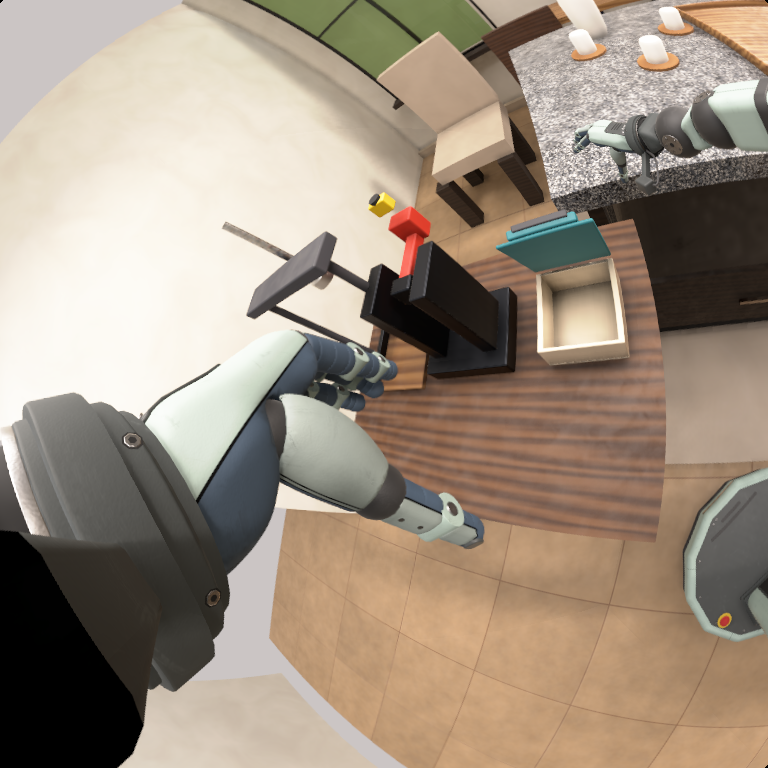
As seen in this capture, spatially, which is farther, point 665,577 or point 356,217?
point 356,217

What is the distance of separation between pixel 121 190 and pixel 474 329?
1.801 m

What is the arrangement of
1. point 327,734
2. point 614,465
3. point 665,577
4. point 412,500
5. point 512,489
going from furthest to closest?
point 327,734 > point 665,577 > point 512,489 > point 614,465 > point 412,500

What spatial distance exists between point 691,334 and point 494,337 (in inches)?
41.80

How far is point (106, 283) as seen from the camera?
105.9 cm

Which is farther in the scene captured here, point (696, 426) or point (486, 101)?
point (486, 101)

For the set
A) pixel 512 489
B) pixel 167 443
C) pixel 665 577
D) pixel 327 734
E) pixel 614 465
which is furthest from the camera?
pixel 327 734

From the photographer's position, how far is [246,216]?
1551 millimetres

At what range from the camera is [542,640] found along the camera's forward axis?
36.72 inches

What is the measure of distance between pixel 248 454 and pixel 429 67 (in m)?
2.217

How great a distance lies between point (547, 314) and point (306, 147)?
2193mm

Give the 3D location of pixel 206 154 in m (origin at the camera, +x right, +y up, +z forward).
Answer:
(-1.023, 1.322, 1.355)

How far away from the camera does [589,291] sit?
46.6 cm

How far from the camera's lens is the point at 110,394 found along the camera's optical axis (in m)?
1.078

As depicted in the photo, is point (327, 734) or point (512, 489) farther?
point (327, 734)

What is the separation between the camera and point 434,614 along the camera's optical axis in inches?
52.71

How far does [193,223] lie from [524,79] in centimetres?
160.6

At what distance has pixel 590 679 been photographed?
707mm

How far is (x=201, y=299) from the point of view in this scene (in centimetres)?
139.3

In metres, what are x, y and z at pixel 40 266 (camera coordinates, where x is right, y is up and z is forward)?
(-1.551, 0.531, 0.807)

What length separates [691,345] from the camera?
0.853 m

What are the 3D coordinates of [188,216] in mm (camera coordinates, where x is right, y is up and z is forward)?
(-1014, 869, 1324)

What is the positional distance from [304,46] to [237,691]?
529.3 centimetres
